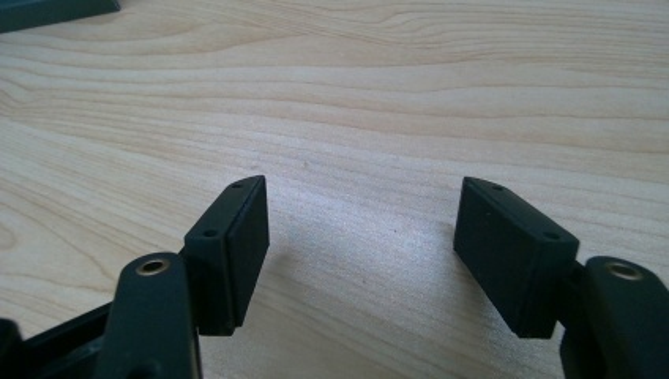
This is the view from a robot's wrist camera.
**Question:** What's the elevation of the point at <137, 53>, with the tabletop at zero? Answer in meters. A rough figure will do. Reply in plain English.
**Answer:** Its height is 0.00 meters.

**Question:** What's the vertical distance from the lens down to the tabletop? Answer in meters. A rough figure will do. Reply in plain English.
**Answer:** It's 0.11 meters up.

